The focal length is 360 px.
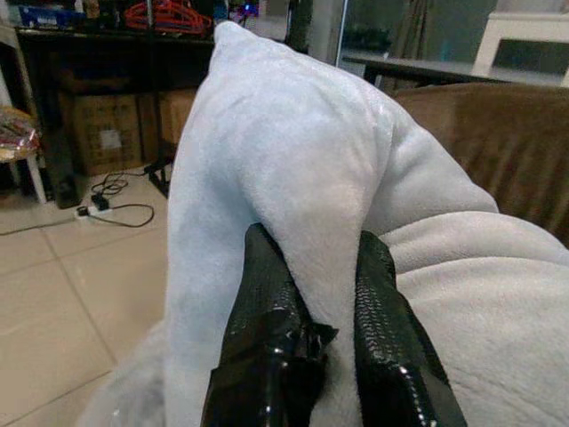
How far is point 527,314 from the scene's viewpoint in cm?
8.4

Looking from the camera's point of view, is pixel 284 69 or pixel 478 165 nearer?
pixel 284 69

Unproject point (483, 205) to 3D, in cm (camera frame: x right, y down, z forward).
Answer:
(7.3, -0.2, 13.4)

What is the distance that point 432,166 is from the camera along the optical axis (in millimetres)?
128

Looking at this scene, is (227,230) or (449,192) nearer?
(227,230)

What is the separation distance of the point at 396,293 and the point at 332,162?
0.095 ft

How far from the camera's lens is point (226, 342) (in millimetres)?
61

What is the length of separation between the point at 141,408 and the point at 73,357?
23.69 inches

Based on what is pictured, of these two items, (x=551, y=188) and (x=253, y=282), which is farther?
(x=551, y=188)

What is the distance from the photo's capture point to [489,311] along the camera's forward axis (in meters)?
0.088

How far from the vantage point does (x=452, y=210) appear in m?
0.128

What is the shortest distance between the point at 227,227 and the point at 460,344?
6.6 cm

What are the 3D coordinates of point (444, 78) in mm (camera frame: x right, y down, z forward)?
(377, -317, 863)

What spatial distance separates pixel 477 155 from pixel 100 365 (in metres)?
0.962

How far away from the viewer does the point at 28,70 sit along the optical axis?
130.0 cm

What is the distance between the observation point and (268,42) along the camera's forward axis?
0.563 ft

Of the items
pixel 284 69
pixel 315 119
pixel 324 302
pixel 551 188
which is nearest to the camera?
pixel 324 302

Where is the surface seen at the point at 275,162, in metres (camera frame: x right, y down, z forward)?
(-0.003, -0.010, 0.077)

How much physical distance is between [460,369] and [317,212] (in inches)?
1.93

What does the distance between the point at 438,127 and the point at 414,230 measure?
60.9 centimetres

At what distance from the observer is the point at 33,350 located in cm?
90.5

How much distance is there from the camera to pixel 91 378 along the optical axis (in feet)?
2.821

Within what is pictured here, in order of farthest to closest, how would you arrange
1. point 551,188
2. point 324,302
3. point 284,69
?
1. point 551,188
2. point 284,69
3. point 324,302
